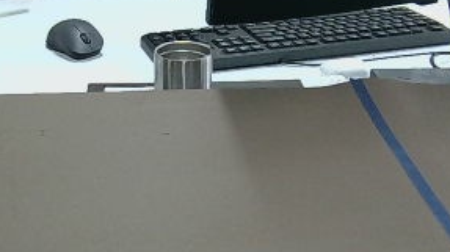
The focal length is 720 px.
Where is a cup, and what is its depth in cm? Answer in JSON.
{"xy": [184, 63], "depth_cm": 69.2}
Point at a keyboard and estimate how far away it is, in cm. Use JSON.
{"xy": [386, 28], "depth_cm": 106.0}
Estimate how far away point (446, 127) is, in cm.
58.3
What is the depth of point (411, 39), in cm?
103.2
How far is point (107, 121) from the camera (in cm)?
61.2
